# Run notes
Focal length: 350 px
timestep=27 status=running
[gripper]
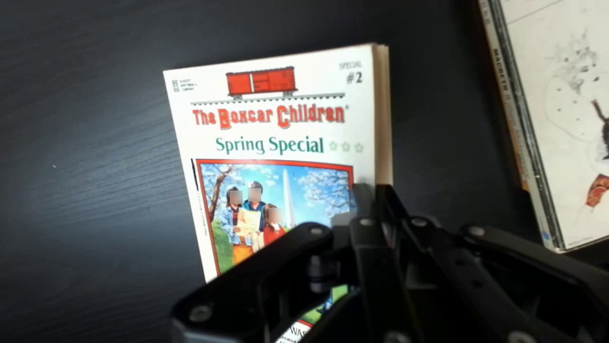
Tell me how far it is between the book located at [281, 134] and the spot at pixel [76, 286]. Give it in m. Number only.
0.218
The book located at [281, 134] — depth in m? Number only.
0.177
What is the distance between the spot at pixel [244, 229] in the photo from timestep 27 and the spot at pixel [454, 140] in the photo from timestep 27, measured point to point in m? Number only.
0.148
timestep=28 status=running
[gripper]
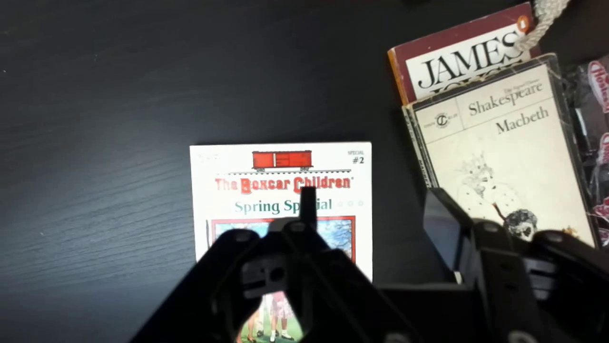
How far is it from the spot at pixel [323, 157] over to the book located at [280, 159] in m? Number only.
0.033
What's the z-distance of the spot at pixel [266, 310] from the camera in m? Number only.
0.278
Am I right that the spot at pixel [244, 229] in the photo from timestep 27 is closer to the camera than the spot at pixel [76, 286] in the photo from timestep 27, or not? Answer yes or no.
Yes
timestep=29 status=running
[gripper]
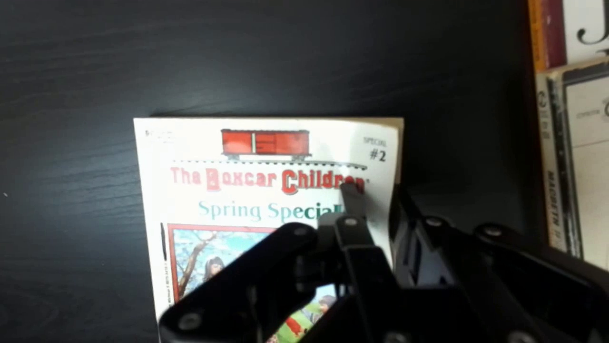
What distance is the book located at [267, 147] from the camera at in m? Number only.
0.177
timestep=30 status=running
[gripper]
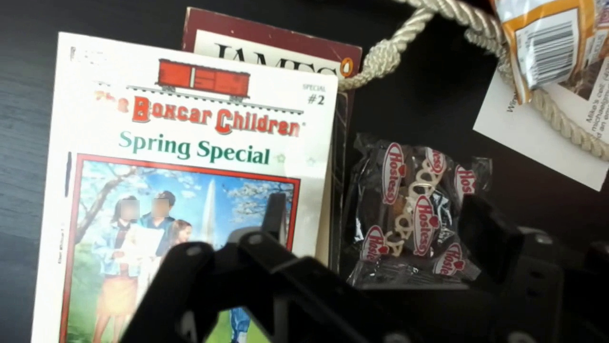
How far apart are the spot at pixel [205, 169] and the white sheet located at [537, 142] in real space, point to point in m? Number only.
0.245
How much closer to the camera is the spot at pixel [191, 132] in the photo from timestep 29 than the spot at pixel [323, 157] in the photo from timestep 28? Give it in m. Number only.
0.089
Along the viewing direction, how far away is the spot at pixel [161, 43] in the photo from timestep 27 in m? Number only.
0.217
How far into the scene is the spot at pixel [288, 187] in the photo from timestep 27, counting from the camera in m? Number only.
0.185
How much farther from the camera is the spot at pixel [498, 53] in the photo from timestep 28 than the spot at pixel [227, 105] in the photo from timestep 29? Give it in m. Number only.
0.078
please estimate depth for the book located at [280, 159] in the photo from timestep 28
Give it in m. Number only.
0.266
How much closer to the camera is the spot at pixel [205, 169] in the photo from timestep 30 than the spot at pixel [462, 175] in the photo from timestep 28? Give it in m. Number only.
0.071
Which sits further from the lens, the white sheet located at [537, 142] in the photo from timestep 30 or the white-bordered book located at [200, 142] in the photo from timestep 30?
white sheet
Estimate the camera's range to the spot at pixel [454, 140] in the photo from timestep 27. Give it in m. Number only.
0.233
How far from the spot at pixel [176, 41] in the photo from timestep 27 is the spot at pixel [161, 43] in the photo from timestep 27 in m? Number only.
0.010
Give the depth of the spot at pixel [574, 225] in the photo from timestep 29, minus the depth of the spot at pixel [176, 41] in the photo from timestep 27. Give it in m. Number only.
-0.072
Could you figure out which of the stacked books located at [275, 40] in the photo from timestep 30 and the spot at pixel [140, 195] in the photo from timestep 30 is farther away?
stacked books located at [275, 40] in the photo from timestep 30
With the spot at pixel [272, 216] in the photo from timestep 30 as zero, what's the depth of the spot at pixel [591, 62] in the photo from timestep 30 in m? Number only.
0.070
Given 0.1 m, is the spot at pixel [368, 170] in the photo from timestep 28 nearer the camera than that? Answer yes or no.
No
